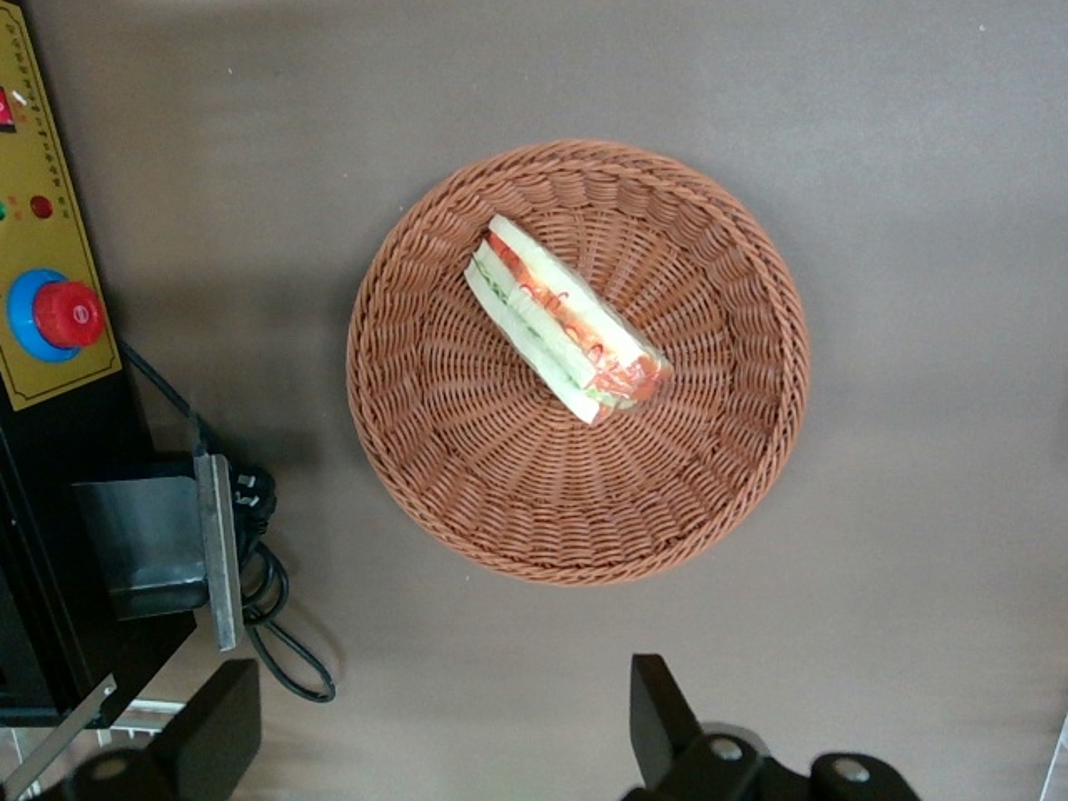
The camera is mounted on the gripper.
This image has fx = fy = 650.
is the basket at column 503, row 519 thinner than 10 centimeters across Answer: No.
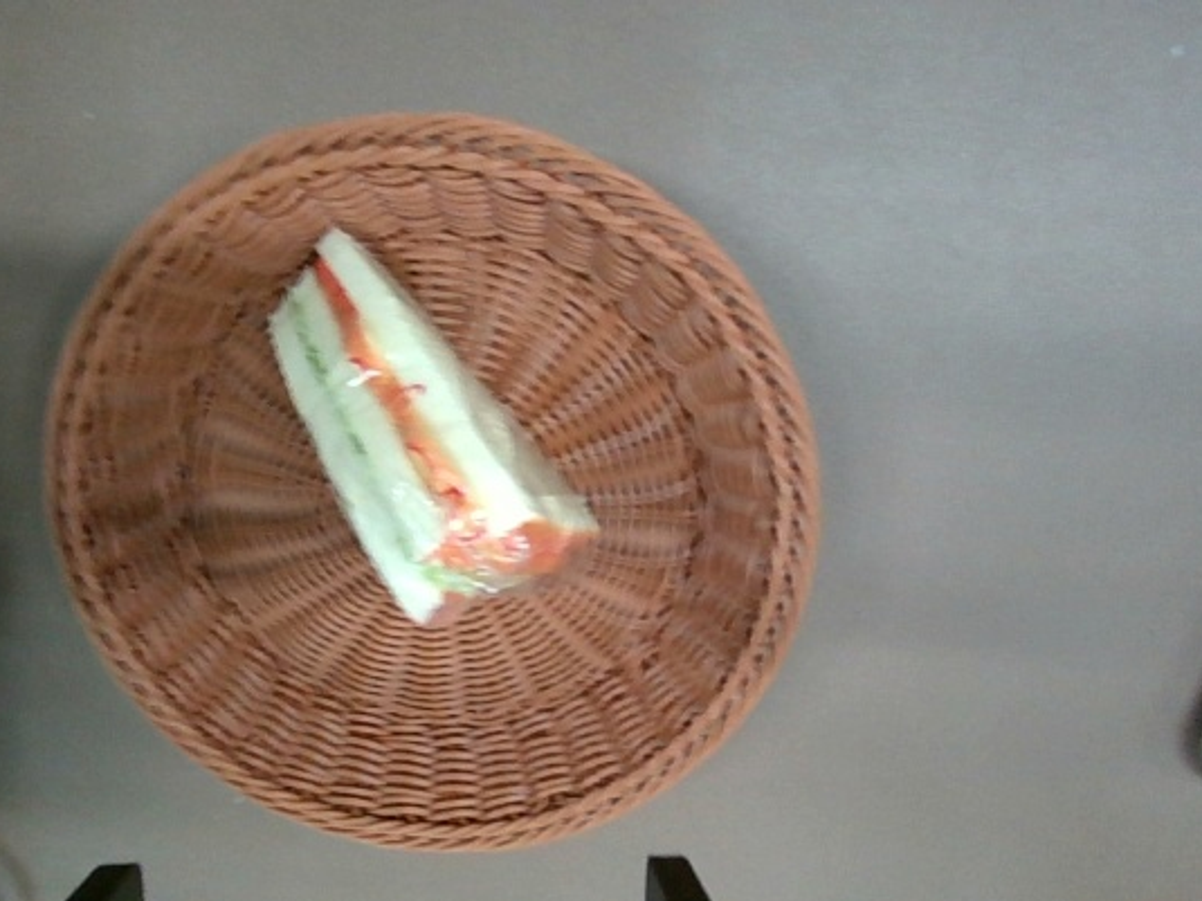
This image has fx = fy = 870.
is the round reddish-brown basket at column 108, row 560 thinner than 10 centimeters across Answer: No.
